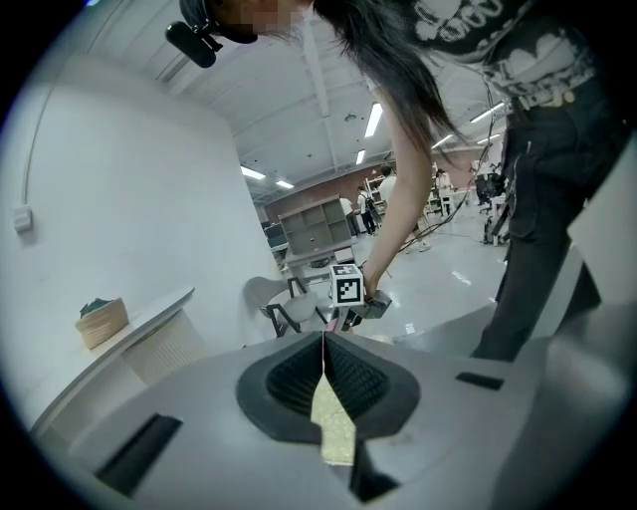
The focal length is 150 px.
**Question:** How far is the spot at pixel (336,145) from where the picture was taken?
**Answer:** 3.55 metres

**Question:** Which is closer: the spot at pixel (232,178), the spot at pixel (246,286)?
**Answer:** the spot at pixel (246,286)

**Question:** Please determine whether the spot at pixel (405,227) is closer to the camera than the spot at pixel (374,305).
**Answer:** yes

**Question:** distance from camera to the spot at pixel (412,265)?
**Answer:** 2.23 metres

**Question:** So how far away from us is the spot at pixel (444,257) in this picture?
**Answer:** 2.04 metres

